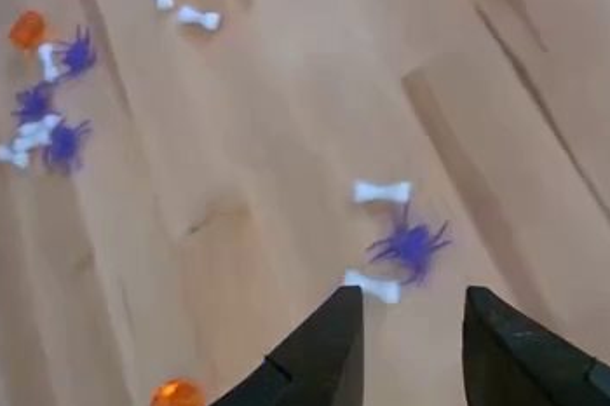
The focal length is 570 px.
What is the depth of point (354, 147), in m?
0.25
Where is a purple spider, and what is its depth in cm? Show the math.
Pixel: (410, 246)
Opposite edges: (392, 230), (431, 259)
Size in the image = sqrt((431 - 392)**2 + (259 - 230)**2) = 49 px
Real size ~ 2.0 cm
Depth = focal length * real size / size in the image = 570 * 2.0 / 49 = 23.3 cm
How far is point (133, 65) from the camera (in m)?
0.31
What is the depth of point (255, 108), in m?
0.27
